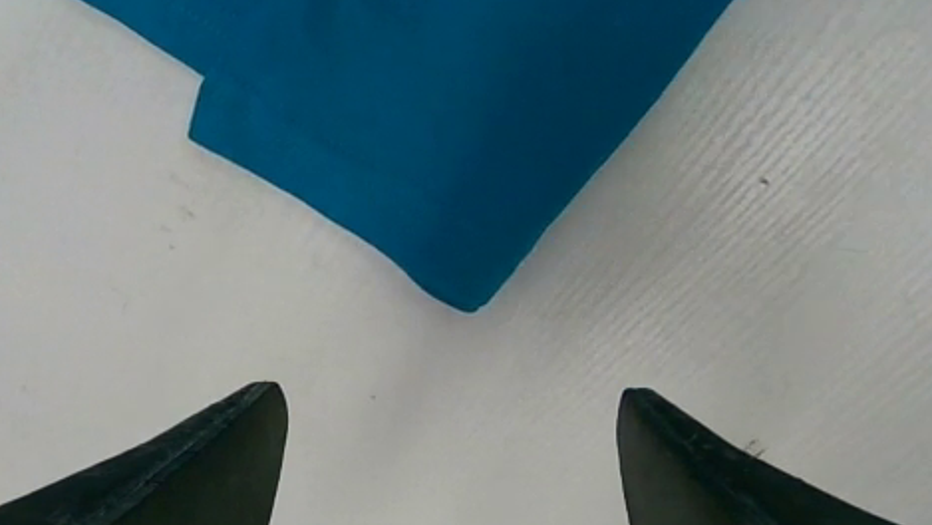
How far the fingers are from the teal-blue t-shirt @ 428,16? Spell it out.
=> Eleven centimetres
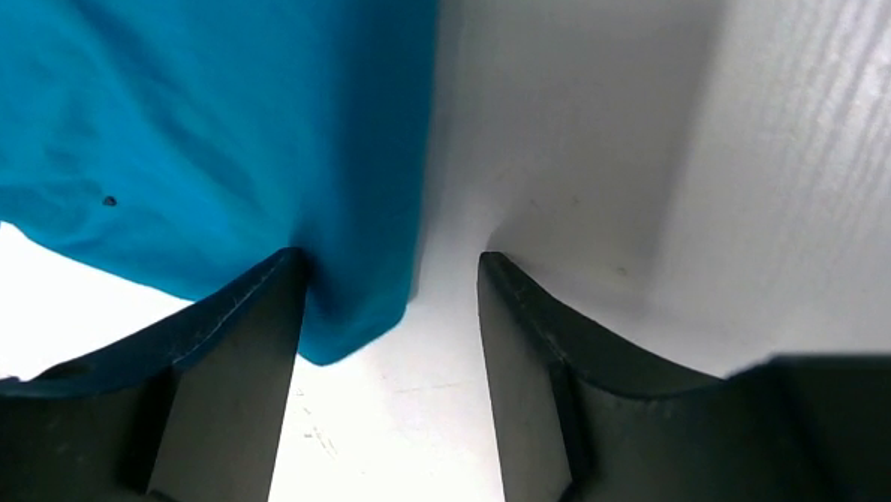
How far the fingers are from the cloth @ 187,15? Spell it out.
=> Seven centimetres
